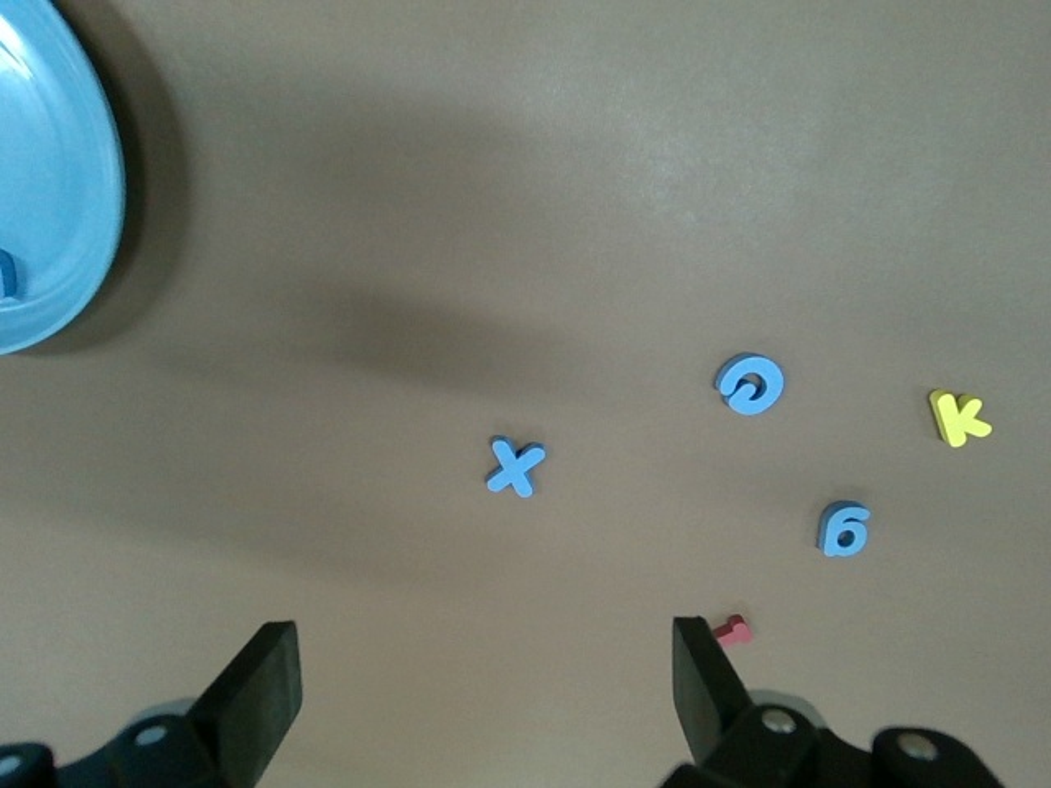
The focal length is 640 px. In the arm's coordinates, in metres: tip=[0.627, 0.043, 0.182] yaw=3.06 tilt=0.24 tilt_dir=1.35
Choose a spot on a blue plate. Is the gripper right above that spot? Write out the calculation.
Blue plate: at (59, 143)
Going straight down, the gripper lands at: (515, 386)
Error right in the image ≈ -0.209 m
Error up in the image ≈ 0.123 m
Image right, in the arm's axes = (cos(yaw), sin(yaw)) = (cos(3.06), sin(3.06)) = (-0.997, 0.082)
Image up, in the arm's axes = (-sin(yaw), cos(yaw)) = (-0.082, -0.997)
Move = error right × image right + error up × image up = -0.209 × (-0.997, 0.082) + 0.123 × (-0.082, -0.997) = (0.198, -0.140) m
Target = tip + move = (0.627, 0.043) + (0.198, -0.140) = (0.825, -0.097) m
Distance to move = √(0.198² + (-0.140)²) = 0.242 m
Lined up (within 0.02 m)? 0.242 ≥ 0.02, so no
